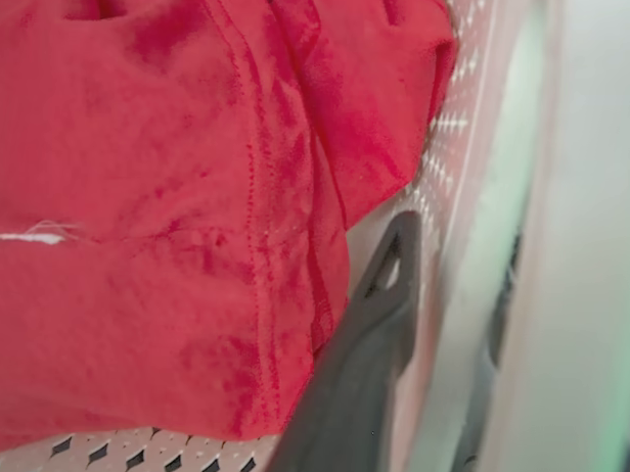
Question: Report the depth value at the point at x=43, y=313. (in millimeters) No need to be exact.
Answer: 169 millimeters.

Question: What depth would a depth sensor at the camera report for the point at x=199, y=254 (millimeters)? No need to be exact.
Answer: 165 millimeters.

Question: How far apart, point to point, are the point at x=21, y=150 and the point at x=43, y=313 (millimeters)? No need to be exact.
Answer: 48 millimeters.

